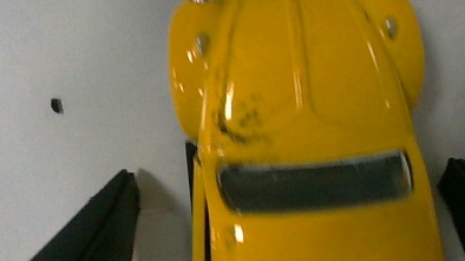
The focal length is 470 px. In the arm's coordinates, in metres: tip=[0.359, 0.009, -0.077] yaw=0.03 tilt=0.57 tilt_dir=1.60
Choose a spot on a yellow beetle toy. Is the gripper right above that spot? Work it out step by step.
Yellow beetle toy: at (309, 161)
Where the gripper would land: (268, 177)
Offset right in the image ≈ 0.005 m
Offset up in the image ≈ 0.007 m
Image right, in the arm's axes = (cos(yaw), sin(yaw)) = (cos(0.03), sin(0.03)) = (1.000, 0.030)
Image up, in the arm's axes = (-sin(yaw), cos(yaw)) = (-0.030, 1.000)
Move = offset right × image right + offset up × image up = 0.005 × (1.000, 0.030) + 0.007 × (-0.030, 1.000) = (0.005, 0.007) m
Goal = tip + move = (0.359, 0.009) + (0.005, 0.007) = (0.364, 0.016) m
Distance to move = √(0.005² + 0.007²) = 0.009 m
Lined up (within 0.02 m)? 0.009 < 0.02, so yes
